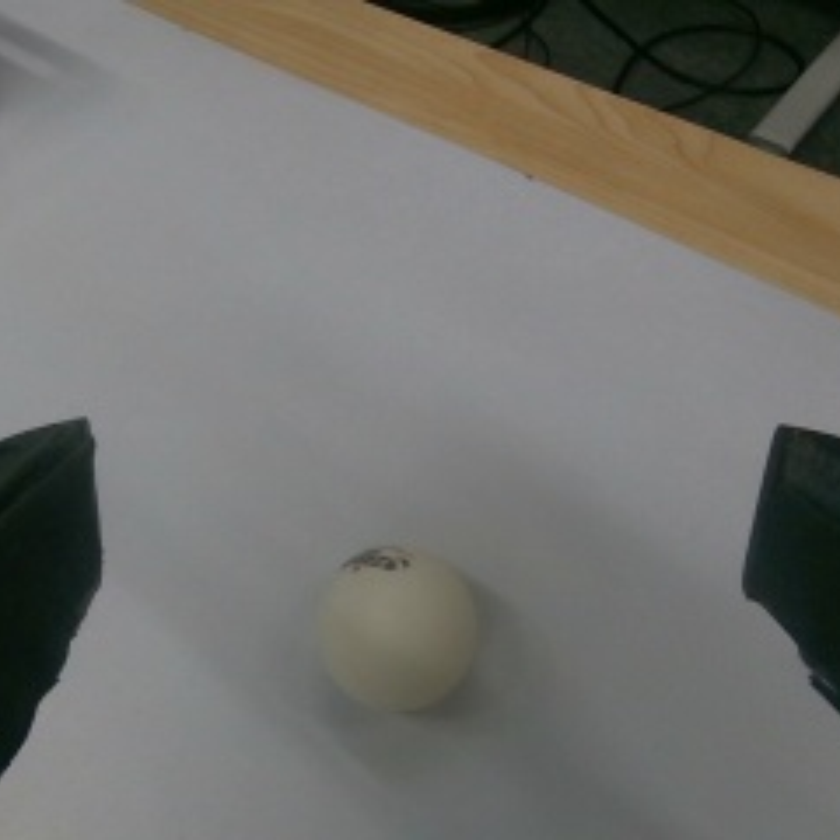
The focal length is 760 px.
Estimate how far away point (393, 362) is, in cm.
26.3
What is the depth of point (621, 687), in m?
0.20
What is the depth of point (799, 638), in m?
0.08
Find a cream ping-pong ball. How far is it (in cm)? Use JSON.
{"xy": [400, 635], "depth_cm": 17.6}
